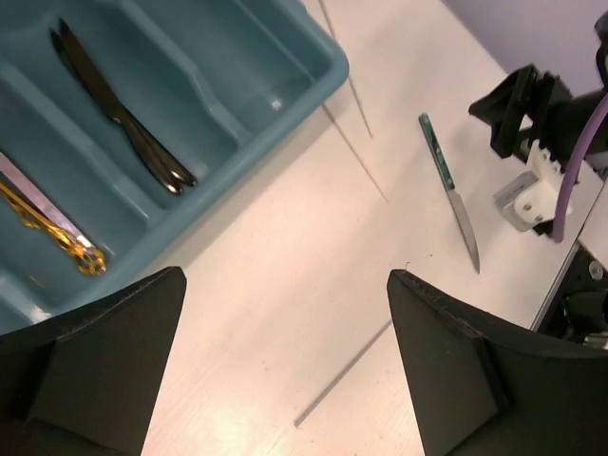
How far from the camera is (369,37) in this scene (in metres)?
0.529

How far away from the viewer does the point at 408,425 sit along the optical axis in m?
0.433

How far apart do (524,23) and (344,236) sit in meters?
0.466

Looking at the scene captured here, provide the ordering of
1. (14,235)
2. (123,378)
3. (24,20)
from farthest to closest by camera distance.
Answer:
(24,20), (14,235), (123,378)

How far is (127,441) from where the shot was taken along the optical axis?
4.06 inches

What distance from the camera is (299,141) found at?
46.1 centimetres

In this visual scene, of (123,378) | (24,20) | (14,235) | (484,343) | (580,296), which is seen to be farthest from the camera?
(580,296)

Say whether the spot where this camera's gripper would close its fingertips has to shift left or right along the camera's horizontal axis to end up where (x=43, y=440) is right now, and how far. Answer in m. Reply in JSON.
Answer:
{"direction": "left", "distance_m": 0.045}

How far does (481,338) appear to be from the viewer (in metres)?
0.078

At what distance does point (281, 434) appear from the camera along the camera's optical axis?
1.267 feet

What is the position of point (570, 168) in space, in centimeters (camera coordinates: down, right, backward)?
(-5.8, 24.0, -32.5)

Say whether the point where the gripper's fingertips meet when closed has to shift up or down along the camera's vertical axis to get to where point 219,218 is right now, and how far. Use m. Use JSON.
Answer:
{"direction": "up", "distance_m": 0.033}

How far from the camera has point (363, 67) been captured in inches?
20.24

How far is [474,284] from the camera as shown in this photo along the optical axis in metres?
0.503

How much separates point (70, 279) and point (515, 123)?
17.38 inches

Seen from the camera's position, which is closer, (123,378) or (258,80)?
(123,378)

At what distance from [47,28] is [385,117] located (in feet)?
1.324

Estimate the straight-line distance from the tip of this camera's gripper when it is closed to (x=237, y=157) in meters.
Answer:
0.209

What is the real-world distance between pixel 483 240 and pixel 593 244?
22.3 cm

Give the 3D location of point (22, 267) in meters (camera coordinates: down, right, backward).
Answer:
(0.030, -0.247, -0.325)

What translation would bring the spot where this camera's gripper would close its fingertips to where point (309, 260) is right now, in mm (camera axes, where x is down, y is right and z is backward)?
(14, 16, -284)

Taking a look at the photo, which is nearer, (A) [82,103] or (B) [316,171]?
(A) [82,103]

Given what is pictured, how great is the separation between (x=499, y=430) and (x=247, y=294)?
0.347 m

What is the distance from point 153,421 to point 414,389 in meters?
0.319

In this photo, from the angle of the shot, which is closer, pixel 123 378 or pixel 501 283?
pixel 123 378

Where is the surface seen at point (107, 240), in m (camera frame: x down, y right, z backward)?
(0.007, -0.187, -0.358)

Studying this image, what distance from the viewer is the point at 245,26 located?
42.2 cm
